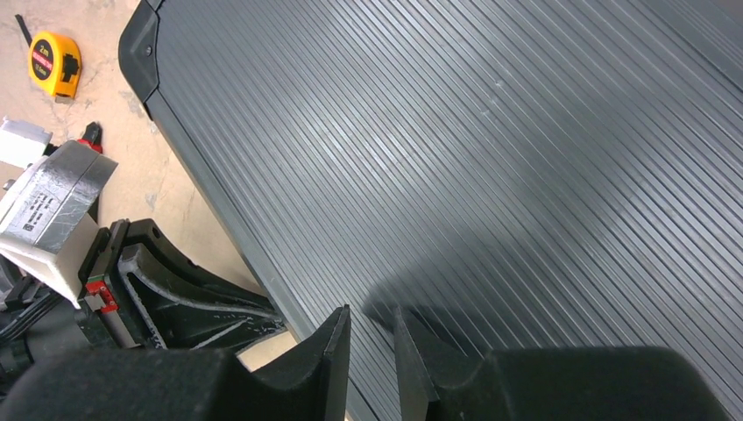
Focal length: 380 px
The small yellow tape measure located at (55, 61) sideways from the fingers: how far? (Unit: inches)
left 12.3 in
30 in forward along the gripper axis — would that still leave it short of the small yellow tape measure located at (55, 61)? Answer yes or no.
no
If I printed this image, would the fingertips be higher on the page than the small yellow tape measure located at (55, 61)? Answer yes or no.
no
